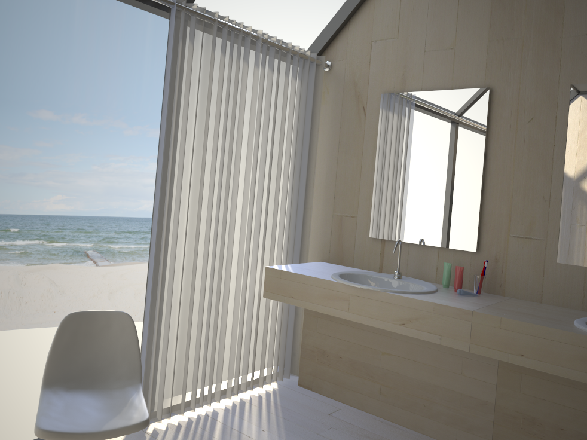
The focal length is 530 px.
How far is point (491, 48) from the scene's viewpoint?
9.03 feet

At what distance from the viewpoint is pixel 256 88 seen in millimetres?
2918

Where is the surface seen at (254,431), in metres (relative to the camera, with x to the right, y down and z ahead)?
(-0.19, 1.06, 2.73)

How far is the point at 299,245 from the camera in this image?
11.0ft

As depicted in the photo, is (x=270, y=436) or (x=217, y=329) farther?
(x=217, y=329)

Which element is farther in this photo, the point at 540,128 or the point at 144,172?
the point at 144,172

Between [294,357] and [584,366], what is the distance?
1.84 metres

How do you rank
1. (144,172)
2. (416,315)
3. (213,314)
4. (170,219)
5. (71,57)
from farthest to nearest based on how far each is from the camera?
(144,172)
(71,57)
(213,314)
(170,219)
(416,315)

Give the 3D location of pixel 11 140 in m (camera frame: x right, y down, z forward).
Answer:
(-6.02, -1.69, 11.24)

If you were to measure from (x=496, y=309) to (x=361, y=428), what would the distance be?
102cm

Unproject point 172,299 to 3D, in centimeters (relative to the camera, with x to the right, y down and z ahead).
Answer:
(-61, 40, 269)

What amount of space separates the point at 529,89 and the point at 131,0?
200cm

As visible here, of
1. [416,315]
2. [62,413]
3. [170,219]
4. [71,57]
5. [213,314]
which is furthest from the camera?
[71,57]

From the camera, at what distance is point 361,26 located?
3.27 m

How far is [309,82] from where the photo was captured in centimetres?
331

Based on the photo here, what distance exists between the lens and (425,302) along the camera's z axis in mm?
2425

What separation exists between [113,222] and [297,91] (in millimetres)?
10335

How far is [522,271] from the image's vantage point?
105 inches

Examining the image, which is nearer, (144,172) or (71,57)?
(71,57)

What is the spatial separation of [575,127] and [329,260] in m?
1.61

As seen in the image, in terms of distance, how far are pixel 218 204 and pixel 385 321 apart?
41.1 inches

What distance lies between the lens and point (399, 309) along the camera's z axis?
8.23ft

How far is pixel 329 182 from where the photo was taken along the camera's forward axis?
3.42m
